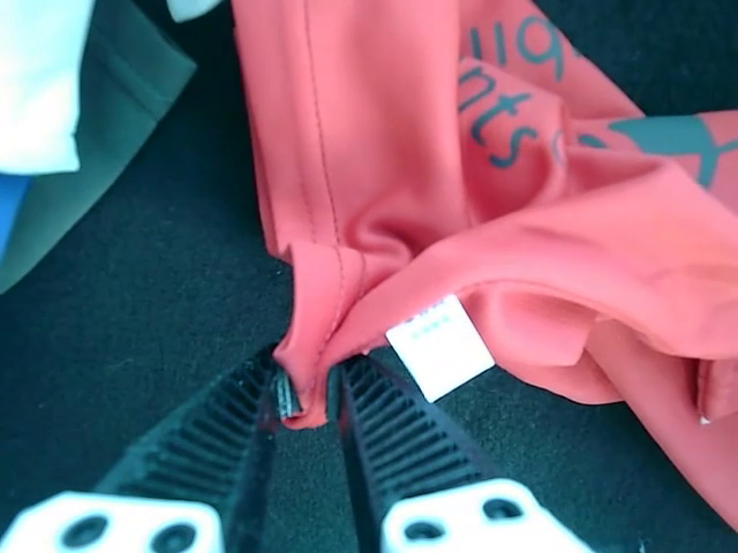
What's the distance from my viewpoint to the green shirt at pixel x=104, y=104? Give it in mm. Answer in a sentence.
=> In this image, the depth of the green shirt at pixel x=104, y=104 is roughly 201 millimetres.
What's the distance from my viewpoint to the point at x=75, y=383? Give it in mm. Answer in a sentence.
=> In this image, the depth of the point at x=75, y=383 is roughly 214 millimetres.
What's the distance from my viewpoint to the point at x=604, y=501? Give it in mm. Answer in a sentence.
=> In this image, the depth of the point at x=604, y=501 is roughly 221 millimetres.
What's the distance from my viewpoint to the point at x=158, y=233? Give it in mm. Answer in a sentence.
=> In this image, the depth of the point at x=158, y=233 is roughly 206 millimetres.
